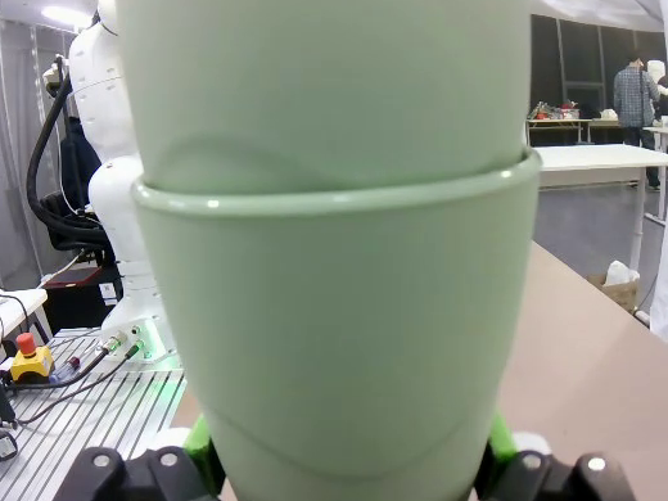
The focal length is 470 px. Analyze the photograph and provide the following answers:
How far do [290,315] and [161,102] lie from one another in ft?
0.116

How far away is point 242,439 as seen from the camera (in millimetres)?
81

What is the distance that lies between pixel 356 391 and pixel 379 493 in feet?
0.092

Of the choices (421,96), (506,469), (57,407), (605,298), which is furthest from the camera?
(57,407)

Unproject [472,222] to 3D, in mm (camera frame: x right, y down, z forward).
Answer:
(19, -4, 61)

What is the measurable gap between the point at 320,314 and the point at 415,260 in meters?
0.015

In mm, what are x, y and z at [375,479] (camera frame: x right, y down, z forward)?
(8, 43, 79)

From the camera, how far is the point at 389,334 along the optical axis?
65 mm

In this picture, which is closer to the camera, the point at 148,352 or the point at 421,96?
the point at 421,96

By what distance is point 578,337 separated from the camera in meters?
0.531

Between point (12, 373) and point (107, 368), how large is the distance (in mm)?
212

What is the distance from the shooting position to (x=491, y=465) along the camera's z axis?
102 mm

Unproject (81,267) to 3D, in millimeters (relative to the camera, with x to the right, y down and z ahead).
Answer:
(-1549, 111, 2572)

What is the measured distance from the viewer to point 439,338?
0.223 ft

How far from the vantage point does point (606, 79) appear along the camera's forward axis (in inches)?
222.38

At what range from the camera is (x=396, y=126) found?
0.056 m

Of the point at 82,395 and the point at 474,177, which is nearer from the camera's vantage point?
the point at 474,177

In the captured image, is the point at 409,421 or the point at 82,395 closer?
the point at 409,421

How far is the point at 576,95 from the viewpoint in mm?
5722

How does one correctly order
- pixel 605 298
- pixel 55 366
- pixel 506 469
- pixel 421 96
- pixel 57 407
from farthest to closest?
pixel 55 366, pixel 57 407, pixel 605 298, pixel 506 469, pixel 421 96

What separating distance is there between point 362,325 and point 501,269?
0.92 inches

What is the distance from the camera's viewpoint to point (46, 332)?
220.9 cm

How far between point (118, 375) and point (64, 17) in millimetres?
4818
